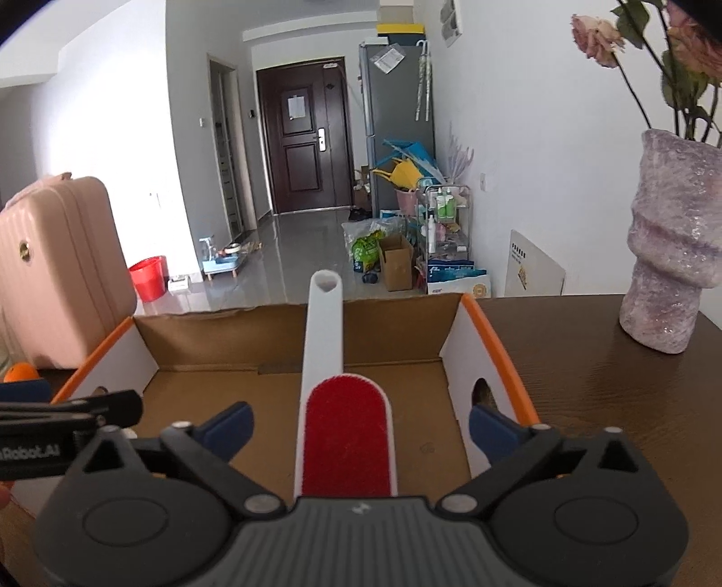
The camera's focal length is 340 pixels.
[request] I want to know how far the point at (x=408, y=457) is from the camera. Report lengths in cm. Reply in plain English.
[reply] The depth is 22.0 cm.
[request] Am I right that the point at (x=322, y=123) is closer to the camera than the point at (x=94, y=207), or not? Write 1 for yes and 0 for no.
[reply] 0
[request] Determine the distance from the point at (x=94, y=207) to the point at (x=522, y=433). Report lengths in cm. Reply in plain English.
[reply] Around 47.5 cm.
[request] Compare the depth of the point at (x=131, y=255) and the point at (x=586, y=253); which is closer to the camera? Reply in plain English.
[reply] It's the point at (x=586, y=253).
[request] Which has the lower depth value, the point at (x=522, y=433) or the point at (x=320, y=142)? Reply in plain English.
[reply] The point at (x=522, y=433) is nearer the lens.
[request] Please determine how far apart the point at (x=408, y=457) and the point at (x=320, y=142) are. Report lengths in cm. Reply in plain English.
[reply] approx 451.2 cm
